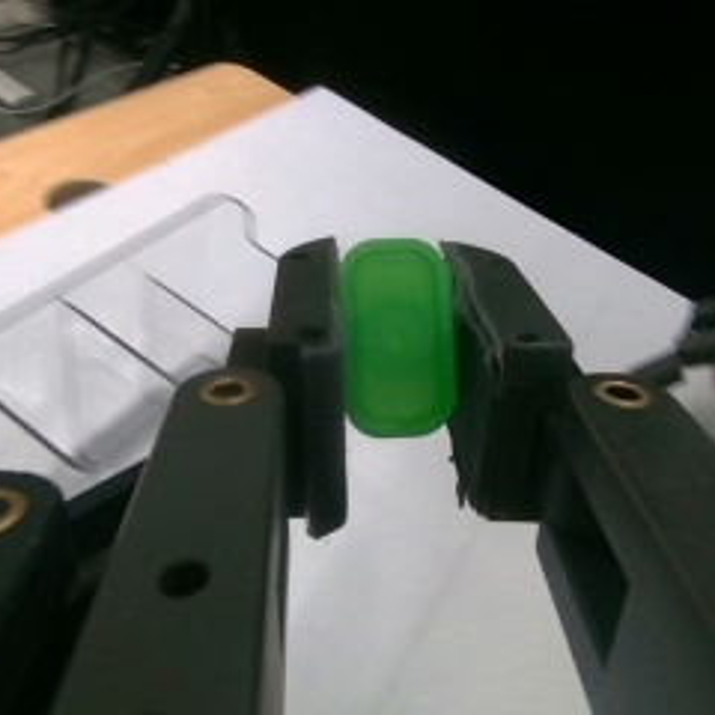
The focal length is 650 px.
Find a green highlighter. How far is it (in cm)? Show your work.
Pixel: (394, 275)
Opposite edges: (393, 238), (404, 435)
Span in the image = √((404 - 393)² + (435 - 238)²) = 197 px
Real span ≈ 3.1 cm
Depth = focal length × real span / span in the image = 650 × 3.1 / 197 = 10.2 cm
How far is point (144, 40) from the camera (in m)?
1.761
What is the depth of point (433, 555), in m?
0.297
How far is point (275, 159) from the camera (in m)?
0.479
